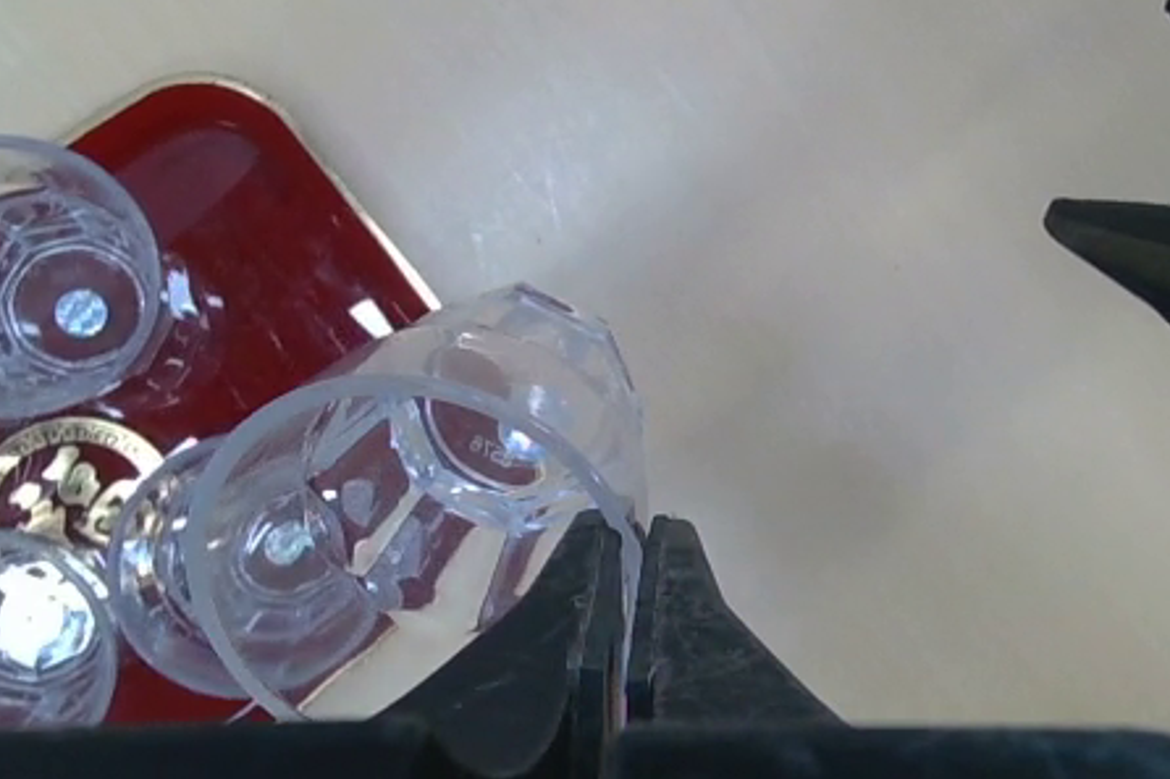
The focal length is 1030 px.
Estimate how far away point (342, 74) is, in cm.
31.9
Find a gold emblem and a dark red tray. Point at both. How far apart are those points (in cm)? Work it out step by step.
Gold emblem: pixel (56, 483), depth ≈ 29.3 cm
Dark red tray: pixel (295, 276), depth ≈ 31.2 cm
Gap in the image plane ≈ 8.8 cm
Depth gap = 31.2 − 29.3 = 1.9 cm
Straight-line distance = √(gap in the image plane² + depth gap²) = √(8.8² + 1.9²) = 9.0 cm
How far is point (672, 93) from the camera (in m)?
0.35
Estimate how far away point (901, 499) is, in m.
0.38
